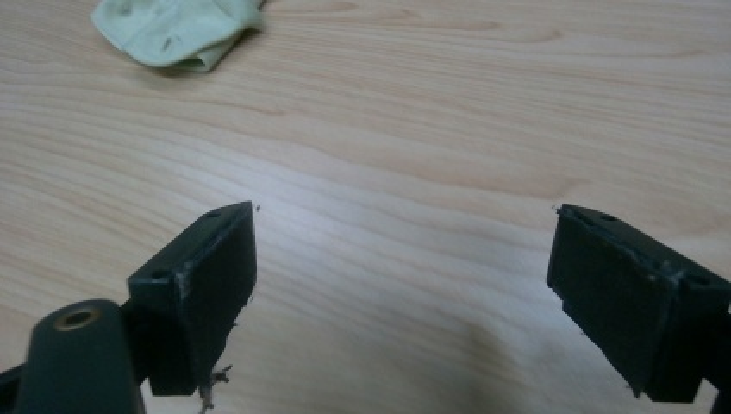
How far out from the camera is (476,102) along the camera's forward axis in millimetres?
179

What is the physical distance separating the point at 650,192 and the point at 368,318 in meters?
0.122

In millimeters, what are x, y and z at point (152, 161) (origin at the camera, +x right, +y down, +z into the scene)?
(-98, -21, 173)

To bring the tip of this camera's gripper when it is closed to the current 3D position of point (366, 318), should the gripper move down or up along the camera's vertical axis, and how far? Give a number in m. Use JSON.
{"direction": "down", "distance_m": 0.032}

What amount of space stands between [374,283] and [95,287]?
10.6 centimetres

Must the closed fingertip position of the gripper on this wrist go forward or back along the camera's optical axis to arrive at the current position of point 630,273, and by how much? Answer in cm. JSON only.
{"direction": "back", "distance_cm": 4.2}

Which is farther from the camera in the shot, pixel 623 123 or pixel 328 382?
pixel 623 123

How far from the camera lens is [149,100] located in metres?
0.196

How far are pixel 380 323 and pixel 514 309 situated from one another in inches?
1.81

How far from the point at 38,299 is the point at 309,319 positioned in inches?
4.10

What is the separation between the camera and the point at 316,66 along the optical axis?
20.1cm

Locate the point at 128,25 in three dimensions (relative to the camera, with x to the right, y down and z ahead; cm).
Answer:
(-14.3, -11.0, 22.5)

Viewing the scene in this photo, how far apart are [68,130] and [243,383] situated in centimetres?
16.2

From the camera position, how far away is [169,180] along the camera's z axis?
6.54 inches

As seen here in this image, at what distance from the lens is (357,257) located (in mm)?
140

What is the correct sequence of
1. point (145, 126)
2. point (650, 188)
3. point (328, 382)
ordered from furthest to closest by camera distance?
point (145, 126), point (650, 188), point (328, 382)

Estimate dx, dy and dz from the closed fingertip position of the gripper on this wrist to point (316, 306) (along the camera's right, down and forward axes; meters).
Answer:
(-0.026, 0.028, 0.019)

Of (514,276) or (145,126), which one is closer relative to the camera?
(514,276)

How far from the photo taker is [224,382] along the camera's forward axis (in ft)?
0.395

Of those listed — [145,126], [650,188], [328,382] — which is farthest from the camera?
[145,126]

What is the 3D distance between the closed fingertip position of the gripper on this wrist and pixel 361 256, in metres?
0.032

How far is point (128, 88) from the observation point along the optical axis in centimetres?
20.2

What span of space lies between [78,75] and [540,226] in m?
0.254

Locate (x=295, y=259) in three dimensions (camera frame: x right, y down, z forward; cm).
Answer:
(-2.6, 2.0, 14.1)

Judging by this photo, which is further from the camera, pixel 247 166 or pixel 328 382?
pixel 247 166

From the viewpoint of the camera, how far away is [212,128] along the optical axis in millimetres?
181

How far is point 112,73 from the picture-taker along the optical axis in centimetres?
21.0
